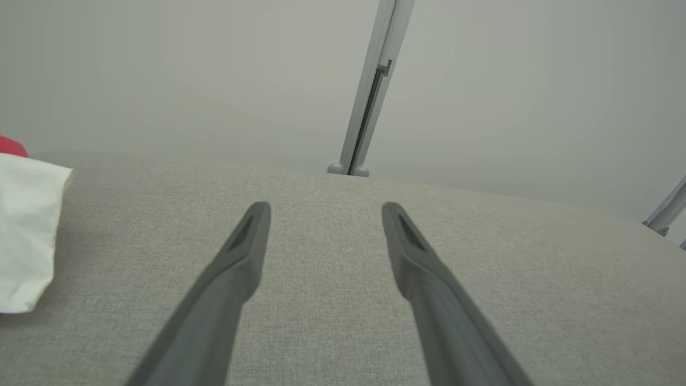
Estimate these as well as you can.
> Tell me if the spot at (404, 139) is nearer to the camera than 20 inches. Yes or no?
no
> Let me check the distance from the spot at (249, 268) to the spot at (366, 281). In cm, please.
19.7
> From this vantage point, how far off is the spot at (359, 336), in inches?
8.6
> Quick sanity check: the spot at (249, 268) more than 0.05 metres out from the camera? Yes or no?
yes
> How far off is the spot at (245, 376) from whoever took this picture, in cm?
18.1
